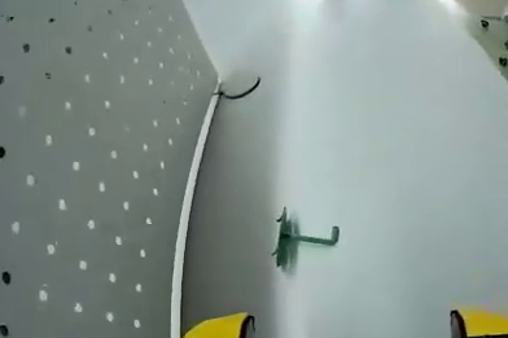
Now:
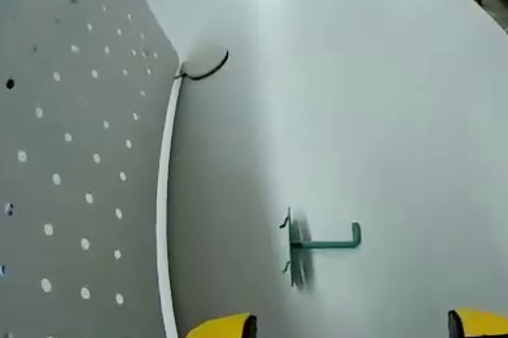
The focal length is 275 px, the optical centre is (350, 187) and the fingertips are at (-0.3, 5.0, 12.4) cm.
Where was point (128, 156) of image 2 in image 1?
[154, 157]
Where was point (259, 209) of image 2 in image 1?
[264, 206]
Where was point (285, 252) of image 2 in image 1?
[276, 240]
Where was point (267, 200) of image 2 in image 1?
[272, 200]
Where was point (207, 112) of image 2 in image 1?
[237, 128]
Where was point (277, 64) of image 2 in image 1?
[300, 92]
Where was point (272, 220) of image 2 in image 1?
[273, 216]
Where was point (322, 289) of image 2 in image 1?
[301, 274]
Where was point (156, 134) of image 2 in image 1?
[189, 142]
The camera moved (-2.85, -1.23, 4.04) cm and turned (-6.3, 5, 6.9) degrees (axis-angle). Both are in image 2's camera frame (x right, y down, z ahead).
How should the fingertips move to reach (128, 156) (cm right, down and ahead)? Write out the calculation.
Same point in image 1: (154, 157)
Lens distortion: too large to triangulate
Depth ≈ 14.2 cm
Right of the camera ≈ -15.2 cm
Down from the camera ≈ -2.2 cm
Offset = (right, down, depth) − fingertips = (-15.2, -2.2, 14.2) − (-0.3, 5.0, 12.4) = (-14.9, -7.2, 1.8) cm
Would the fingertips close on that exact spot? no
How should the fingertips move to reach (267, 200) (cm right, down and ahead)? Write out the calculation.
Same point in image 1: (272, 200)
Lens distortion: small
Without the rotation = (272, 200) rotated by (6.3, -5, -6.9) degrees = (246, 181)
Disparity in x = 246 − 267 = -21 px
Pixels from centre = 246 − 350 = -104 px
Depth = (focal length × move right − pixels from centre × move ahead) ÷ disparity = (275 × (-2.85) − (-104) × 4.04) ÷ (-21) = (-783.75 − (-420.16)) ÷ (-21) = -363.59 ÷ (-21) = 17.3 cm
Right of the camera ≈ -5.4 cm
Down from the camera ≈ 0.8 cm
Offset = (right, down, depth) − fingertips = (-5.4, 0.8, 17.3) − (-0.3, 5.0, 12.4) = (-5.1, -4.2, 4.9) cm
Would the fingertips close on that exact spot? no
